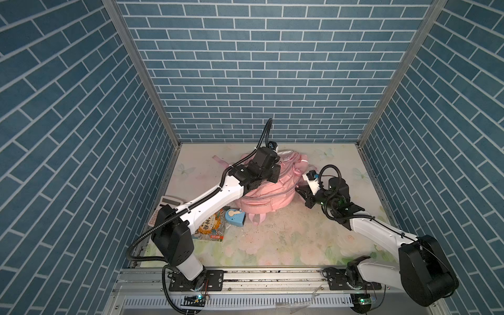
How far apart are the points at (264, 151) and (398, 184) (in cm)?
76.4
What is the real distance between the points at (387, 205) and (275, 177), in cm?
70.5
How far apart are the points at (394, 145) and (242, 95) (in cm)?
80.7
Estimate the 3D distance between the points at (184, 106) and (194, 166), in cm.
33.7
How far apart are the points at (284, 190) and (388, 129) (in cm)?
68.0
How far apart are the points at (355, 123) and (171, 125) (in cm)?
110.3
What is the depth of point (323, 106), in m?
1.071
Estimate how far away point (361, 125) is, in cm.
118.4
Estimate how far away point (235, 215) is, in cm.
85.5
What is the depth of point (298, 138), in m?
1.257
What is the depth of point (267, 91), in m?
0.991
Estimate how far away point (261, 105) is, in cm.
106.1
